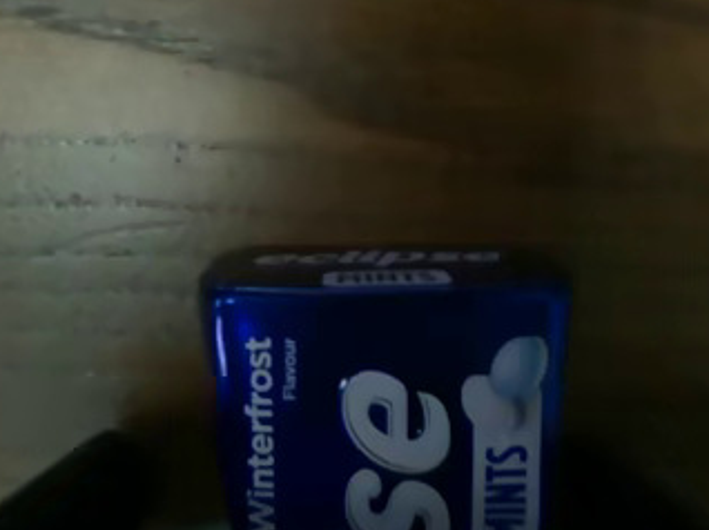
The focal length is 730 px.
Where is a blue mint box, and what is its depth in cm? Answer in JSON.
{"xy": [395, 453], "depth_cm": 7.7}
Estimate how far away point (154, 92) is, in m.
0.095
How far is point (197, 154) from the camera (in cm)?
9.6
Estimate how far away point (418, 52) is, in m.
0.094
